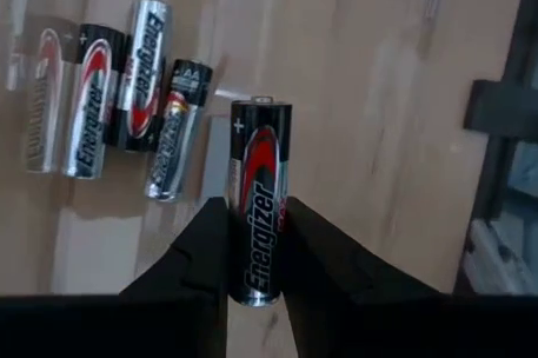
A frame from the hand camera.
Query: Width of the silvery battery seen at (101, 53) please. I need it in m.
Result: 0.012 m
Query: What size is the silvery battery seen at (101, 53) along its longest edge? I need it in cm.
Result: 4.9 cm
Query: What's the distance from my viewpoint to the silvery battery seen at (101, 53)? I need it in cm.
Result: 12.1 cm
